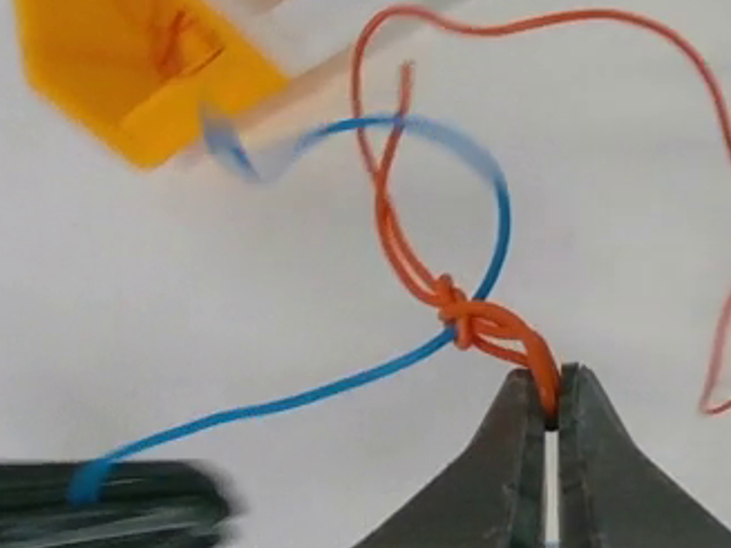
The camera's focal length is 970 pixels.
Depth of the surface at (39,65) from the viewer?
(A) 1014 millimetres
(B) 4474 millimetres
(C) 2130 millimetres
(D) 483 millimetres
D

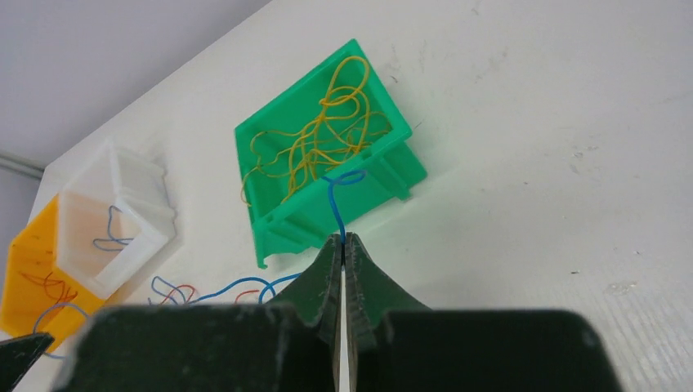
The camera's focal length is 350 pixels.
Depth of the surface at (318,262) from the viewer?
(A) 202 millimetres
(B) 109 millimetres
B

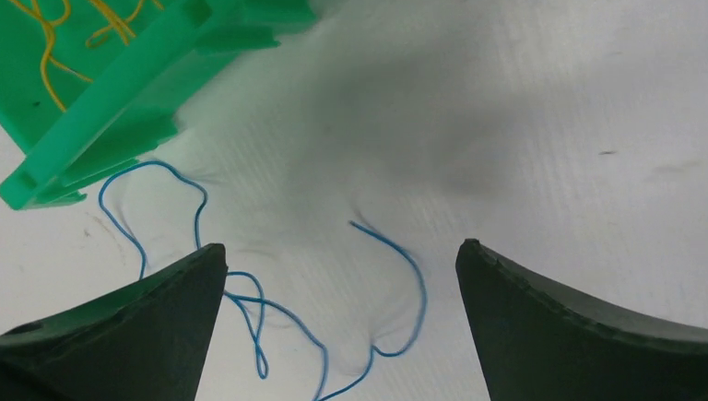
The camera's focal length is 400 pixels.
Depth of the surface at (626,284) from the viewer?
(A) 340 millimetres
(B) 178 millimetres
B

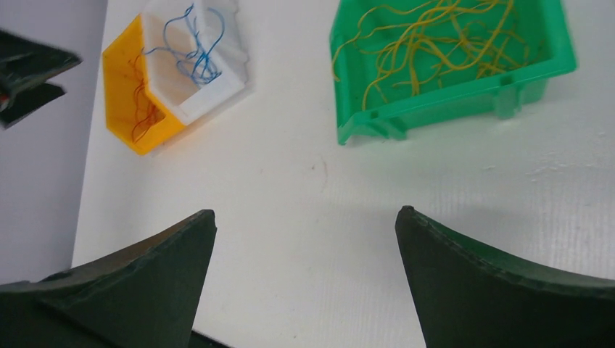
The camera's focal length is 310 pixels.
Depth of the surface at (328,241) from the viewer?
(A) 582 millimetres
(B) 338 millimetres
B

